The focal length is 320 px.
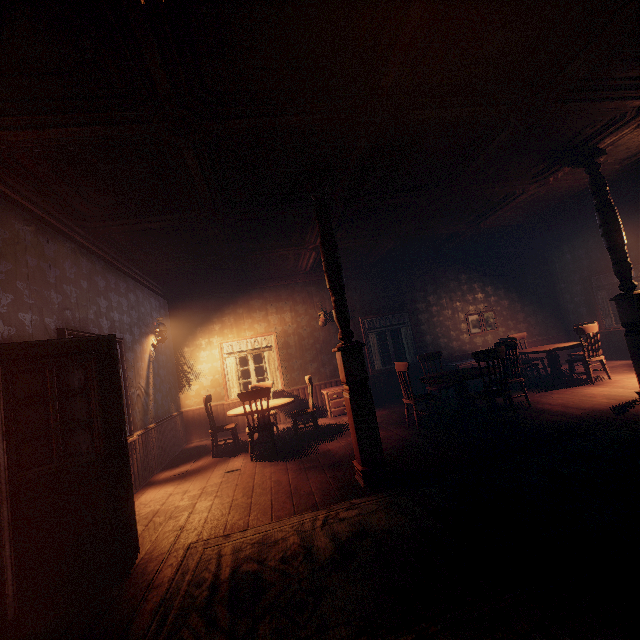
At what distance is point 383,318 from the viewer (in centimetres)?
934

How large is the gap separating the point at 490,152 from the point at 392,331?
23.2ft

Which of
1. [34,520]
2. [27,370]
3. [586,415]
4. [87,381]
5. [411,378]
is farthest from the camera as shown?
[87,381]

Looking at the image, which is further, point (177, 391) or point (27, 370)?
point (177, 391)

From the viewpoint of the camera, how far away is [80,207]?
4.03m

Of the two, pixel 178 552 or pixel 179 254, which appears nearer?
pixel 178 552

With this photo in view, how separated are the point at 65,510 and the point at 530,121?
654 cm

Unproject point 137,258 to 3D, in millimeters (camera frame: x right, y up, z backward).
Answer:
(-3375, 1137, -5918)

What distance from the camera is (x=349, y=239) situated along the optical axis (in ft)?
22.9

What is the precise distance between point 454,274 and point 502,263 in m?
1.75

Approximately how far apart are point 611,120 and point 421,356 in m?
4.70

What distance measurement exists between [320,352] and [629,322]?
6.30m

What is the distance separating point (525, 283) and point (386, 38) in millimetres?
9922

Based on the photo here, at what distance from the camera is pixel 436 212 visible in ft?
20.9

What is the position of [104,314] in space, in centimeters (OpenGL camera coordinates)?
(-339, 9, -503)

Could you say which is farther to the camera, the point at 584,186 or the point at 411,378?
the point at 411,378

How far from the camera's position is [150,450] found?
582cm

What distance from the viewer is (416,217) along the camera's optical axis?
643cm

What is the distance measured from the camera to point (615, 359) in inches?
352

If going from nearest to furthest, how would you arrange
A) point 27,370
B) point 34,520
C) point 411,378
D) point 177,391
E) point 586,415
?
point 34,520 → point 27,370 → point 586,415 → point 177,391 → point 411,378

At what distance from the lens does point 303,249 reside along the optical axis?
7.08 m

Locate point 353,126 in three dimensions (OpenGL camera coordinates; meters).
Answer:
(0.36, 2.10, -3.47)

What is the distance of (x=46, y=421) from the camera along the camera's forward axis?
340 centimetres
